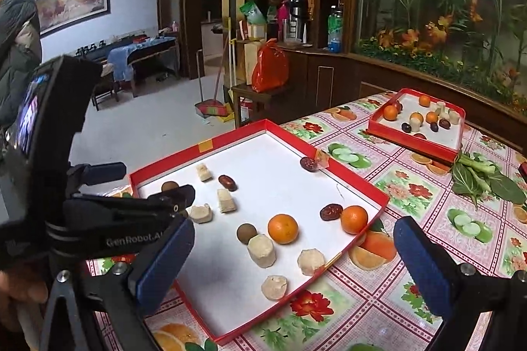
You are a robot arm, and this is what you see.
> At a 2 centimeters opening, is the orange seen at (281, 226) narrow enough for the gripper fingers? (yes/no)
no
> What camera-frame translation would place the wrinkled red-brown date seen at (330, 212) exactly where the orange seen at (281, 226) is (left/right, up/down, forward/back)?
left by 5.7 centimeters / down by 0.4 centimeters / back by 3.9 centimeters
